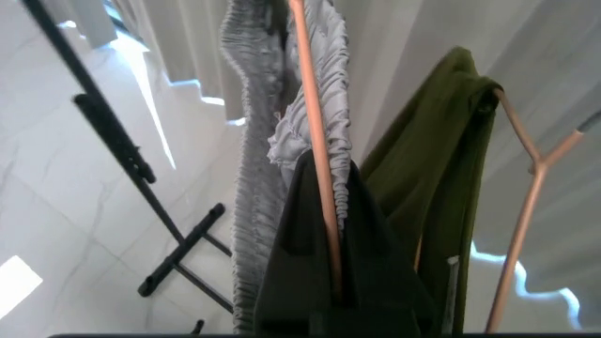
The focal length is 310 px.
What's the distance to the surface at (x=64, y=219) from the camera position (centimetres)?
approximately 115.3 cm

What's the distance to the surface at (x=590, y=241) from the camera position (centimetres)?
approximately 92.3 cm

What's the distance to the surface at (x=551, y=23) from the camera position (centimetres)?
approximately 59.4 cm

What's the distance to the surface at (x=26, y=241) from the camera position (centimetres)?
approximately 109.5 cm

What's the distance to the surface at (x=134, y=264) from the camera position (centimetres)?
approximately 109.1 cm

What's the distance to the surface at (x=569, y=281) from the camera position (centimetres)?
approximately 109.0 cm

